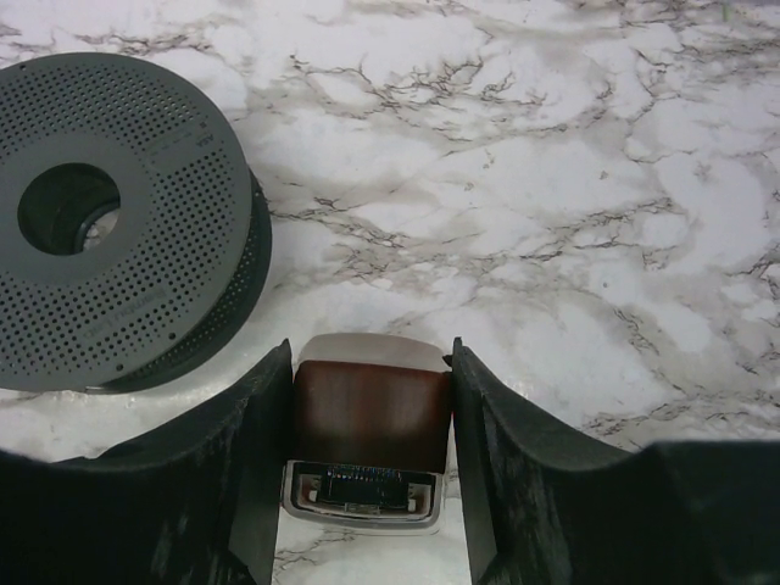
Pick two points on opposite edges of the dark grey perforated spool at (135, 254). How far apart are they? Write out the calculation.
Physical size ≈ 20.1 cm
Endpoints: (135, 60), (135, 388)
Size in the image = 388 - 60 = 328 px
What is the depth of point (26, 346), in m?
0.245
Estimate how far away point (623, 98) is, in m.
0.374
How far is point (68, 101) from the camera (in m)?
0.277
